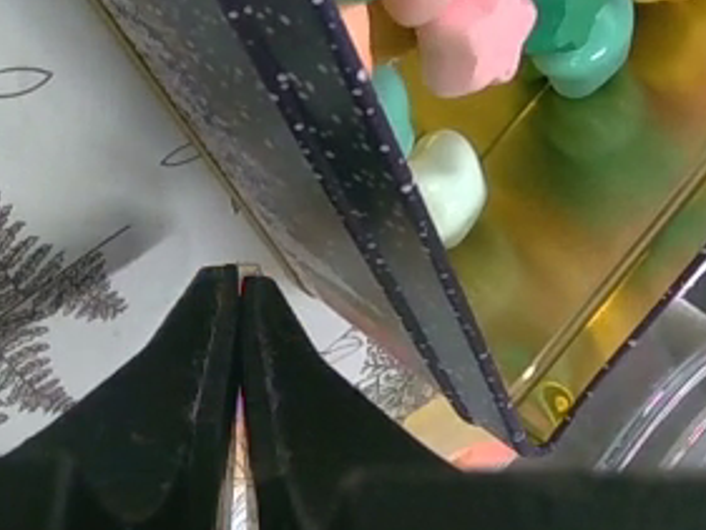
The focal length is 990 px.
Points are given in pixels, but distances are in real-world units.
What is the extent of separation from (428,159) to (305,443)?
10.3 cm

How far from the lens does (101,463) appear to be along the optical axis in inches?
3.04

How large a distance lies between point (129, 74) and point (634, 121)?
0.107 meters

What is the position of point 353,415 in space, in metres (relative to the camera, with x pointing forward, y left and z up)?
(0.092, 0.000, -0.014)

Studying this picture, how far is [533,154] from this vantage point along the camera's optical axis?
202mm

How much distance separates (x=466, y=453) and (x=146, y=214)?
141 mm

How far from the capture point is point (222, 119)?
0.399 ft

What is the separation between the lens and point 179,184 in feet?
0.512

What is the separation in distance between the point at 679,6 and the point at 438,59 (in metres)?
0.072

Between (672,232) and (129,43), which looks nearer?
(129,43)

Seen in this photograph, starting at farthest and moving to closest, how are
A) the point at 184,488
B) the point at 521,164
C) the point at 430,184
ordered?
the point at 521,164 > the point at 430,184 > the point at 184,488

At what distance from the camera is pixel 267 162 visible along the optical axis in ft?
0.395

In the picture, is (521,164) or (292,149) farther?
(521,164)

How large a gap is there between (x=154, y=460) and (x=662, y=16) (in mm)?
168

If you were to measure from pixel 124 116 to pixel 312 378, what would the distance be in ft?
0.195

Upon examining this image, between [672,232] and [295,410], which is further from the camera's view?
[672,232]

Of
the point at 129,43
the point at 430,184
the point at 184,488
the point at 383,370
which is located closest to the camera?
the point at 184,488

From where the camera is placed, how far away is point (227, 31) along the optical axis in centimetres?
9.0

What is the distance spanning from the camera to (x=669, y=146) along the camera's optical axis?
0.195m

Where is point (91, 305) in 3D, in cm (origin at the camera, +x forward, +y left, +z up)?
(15.5, 4.2, -0.6)

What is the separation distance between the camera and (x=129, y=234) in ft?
0.504

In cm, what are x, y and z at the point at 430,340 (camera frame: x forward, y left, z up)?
(13.7, -1.0, -1.0)

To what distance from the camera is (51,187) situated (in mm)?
138
